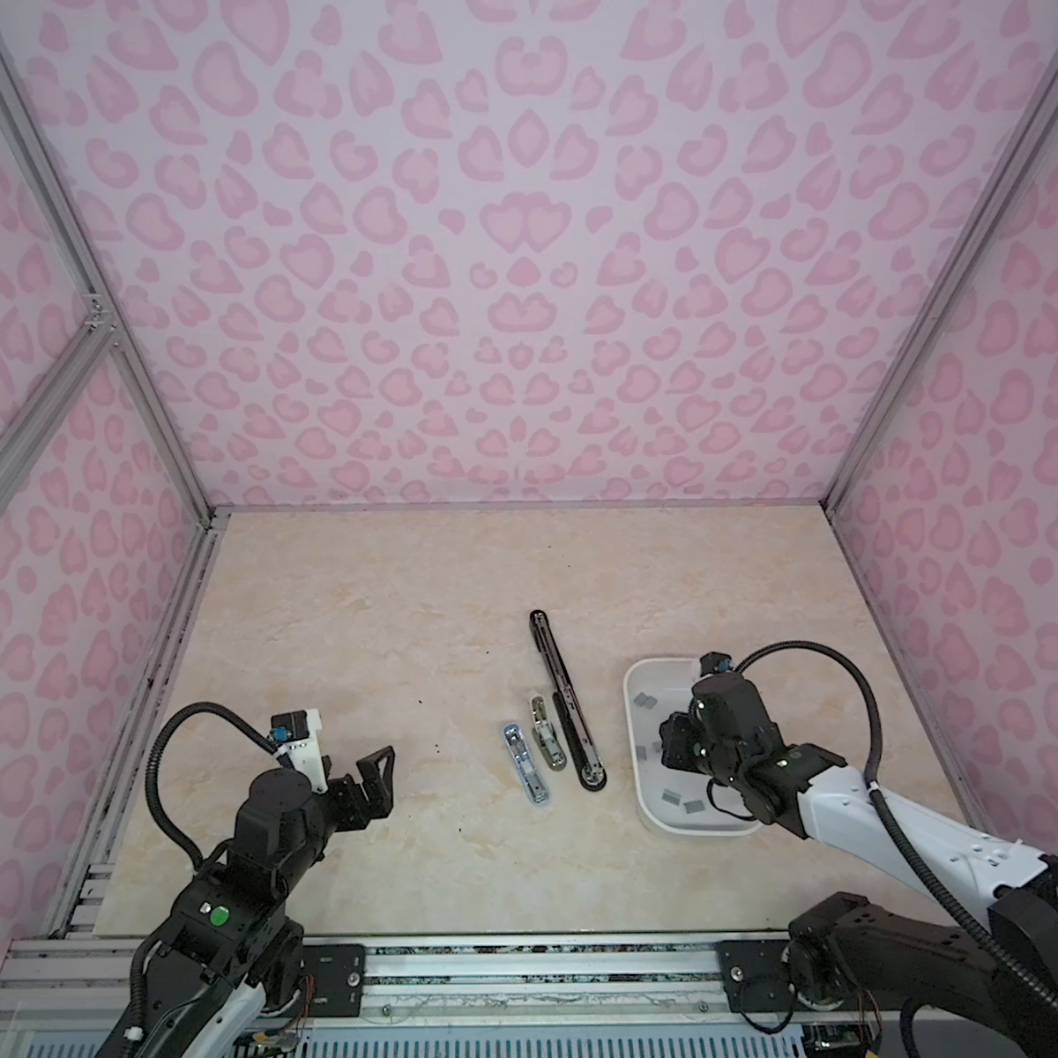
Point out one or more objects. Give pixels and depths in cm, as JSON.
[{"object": "blue mini stapler", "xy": [523, 761], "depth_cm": 90.6}]
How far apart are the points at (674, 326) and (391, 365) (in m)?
0.44
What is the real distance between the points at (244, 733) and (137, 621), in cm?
51.3
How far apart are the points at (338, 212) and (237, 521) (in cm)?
58.6
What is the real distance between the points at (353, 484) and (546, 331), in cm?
45.8
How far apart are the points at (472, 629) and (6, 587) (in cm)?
62.0
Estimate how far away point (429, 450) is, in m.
1.18
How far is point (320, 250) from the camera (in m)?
0.91
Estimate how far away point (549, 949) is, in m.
0.78
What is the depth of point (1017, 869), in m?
0.46
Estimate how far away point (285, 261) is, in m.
0.92
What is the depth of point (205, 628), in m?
1.07
